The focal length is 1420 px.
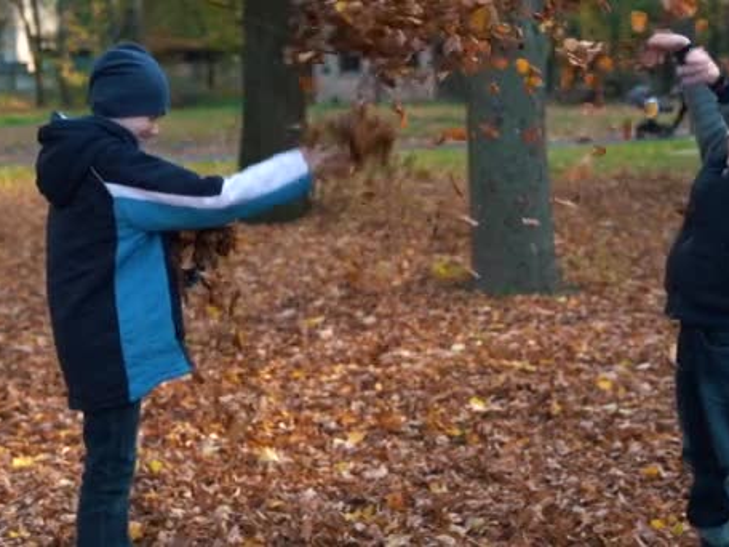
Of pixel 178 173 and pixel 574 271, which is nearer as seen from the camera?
pixel 178 173

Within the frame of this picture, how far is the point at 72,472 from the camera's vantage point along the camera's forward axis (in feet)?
21.3

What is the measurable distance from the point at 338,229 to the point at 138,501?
905cm

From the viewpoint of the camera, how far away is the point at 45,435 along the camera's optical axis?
733cm

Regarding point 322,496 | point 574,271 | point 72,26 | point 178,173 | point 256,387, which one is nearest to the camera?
point 178,173

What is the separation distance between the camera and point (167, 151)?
31.6 m

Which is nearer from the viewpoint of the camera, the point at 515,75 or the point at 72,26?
the point at 515,75

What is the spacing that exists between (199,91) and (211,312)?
49.4m

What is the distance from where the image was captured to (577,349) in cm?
869

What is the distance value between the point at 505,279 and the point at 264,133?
5.17m

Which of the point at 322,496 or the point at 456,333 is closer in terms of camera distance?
the point at 322,496

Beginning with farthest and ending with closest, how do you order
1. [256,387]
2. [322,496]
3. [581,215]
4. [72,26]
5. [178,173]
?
[72,26] → [581,215] → [256,387] → [322,496] → [178,173]

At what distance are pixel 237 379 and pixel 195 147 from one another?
81.6 feet

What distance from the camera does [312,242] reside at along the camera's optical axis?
46.5 feet

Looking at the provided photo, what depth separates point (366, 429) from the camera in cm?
710

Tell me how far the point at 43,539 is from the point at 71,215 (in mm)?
1757

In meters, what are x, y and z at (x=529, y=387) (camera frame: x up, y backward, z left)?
(-0.62, -7.66, -0.89)

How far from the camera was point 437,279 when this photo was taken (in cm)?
1155

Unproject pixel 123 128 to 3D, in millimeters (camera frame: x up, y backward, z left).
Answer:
(445, -4407, 740)

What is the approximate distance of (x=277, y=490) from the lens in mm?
6066

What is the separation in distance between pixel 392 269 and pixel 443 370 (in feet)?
13.4

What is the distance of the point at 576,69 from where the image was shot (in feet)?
17.9

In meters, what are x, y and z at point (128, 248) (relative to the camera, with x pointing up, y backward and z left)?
(0.07, -4.32, 0.71)
